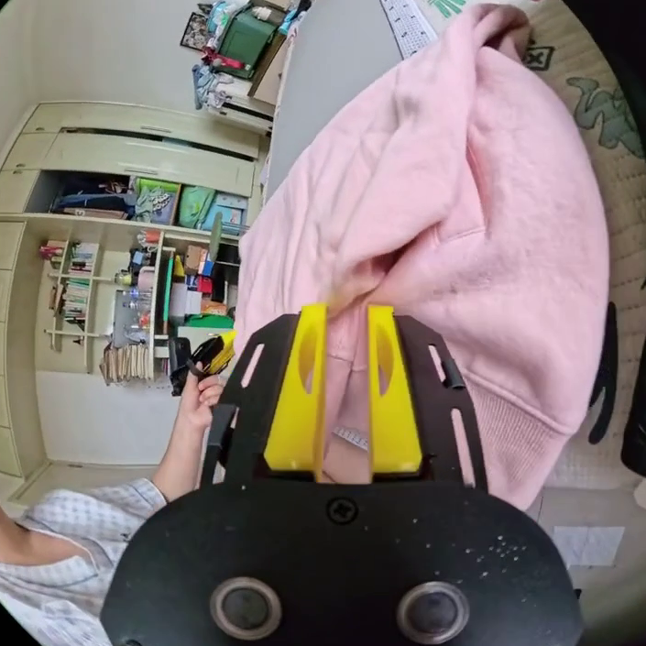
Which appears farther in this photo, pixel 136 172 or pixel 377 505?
pixel 136 172

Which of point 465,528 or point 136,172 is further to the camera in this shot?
point 136,172

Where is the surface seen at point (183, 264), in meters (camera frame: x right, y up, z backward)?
(-1.500, 0.607, -2.504)

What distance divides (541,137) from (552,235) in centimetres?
6.6

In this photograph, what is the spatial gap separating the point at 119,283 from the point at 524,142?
3243mm

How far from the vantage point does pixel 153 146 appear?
1993mm

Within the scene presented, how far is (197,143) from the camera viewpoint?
2219 millimetres

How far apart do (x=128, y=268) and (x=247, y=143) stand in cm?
195.0

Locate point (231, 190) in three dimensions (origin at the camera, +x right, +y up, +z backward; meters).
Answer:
(-1.030, 1.432, -2.508)

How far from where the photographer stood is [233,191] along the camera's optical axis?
251.9cm

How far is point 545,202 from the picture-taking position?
101mm

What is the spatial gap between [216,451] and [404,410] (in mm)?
56

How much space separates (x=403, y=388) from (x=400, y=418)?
11 mm

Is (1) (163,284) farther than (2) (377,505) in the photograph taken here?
Yes

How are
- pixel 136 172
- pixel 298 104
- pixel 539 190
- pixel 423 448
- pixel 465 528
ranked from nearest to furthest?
pixel 465 528 < pixel 423 448 < pixel 539 190 < pixel 298 104 < pixel 136 172

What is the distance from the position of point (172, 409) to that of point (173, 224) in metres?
1.987

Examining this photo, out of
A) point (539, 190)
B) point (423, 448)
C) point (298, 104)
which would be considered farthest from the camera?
point (298, 104)

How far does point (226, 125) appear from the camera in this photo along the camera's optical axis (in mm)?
2356

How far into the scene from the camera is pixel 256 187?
8.710 ft

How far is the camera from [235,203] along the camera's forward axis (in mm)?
2612

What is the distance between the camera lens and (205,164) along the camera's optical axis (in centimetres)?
232.3

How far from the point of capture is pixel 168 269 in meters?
2.282

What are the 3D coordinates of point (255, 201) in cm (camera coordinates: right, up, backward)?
(-78.7, 135.7, -266.2)
